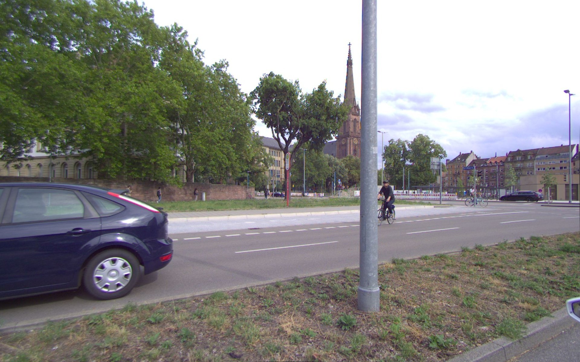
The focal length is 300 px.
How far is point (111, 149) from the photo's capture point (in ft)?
90.1

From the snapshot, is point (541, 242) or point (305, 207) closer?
point (541, 242)

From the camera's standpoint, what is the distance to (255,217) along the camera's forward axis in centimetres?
1499

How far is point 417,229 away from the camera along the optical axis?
33.7 ft

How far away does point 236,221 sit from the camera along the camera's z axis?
13.3 meters

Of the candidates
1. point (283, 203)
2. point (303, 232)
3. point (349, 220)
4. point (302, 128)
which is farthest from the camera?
point (302, 128)

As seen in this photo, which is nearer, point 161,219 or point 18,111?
point 161,219

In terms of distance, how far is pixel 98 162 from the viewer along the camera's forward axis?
29.6m

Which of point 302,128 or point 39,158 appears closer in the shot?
point 302,128

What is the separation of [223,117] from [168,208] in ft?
115

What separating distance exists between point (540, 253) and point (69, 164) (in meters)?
51.4

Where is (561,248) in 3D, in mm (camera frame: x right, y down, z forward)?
(5865, 1366, 6475)

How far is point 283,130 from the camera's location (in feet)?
82.3

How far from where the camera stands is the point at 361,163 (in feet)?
11.0

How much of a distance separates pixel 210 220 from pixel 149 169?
2285 centimetres

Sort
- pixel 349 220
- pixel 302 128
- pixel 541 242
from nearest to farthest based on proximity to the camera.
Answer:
pixel 541 242 < pixel 349 220 < pixel 302 128

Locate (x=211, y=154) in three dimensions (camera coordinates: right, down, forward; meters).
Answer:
(-9.49, -3.28, 34.95)

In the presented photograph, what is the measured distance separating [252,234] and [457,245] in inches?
232

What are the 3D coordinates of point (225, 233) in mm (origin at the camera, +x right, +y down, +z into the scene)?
(-2280, 1659, 10145)

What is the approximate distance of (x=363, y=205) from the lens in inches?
131

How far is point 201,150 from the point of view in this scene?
33.4m

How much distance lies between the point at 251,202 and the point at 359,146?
1774cm

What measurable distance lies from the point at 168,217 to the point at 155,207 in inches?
29.9
